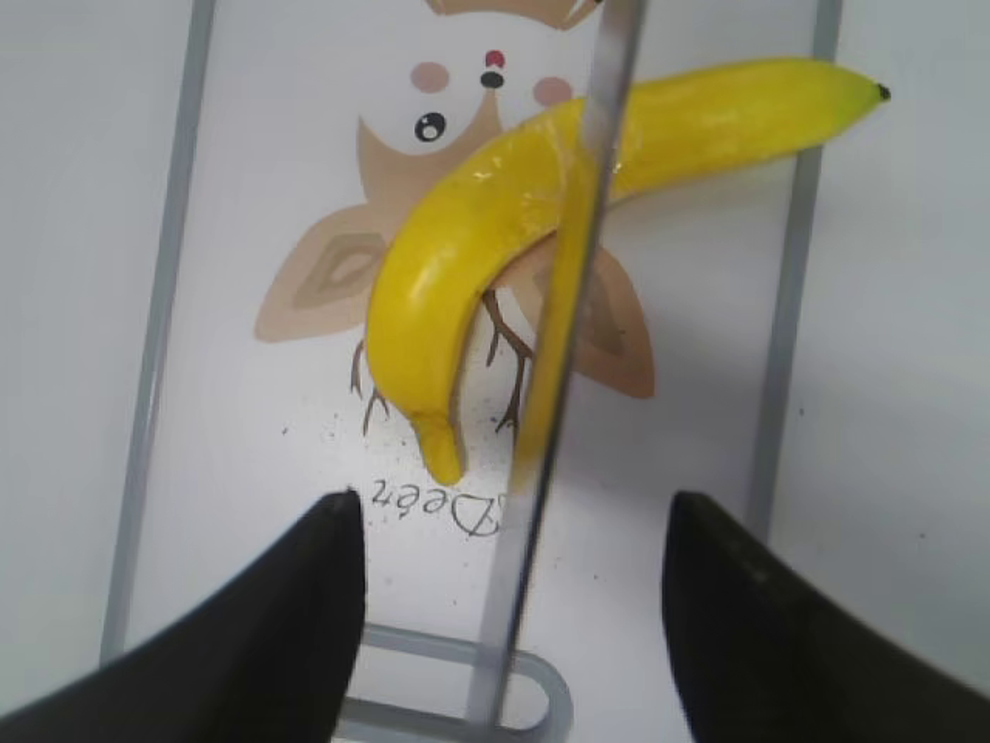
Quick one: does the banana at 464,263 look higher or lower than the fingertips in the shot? In the shot, the banana at 464,263 appears higher than the fingertips.
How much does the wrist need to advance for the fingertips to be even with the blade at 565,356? Around 14.0 cm to go.
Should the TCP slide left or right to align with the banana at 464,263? Easy: left.
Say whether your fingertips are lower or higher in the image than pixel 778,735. In the image, the fingertips appear higher than pixel 778,735.
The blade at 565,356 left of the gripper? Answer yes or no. no
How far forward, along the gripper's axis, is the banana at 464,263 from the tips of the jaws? It's 12.4 cm.
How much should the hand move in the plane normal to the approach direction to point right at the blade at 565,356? Move the gripper 2.0 cm right and 2.0 cm down.
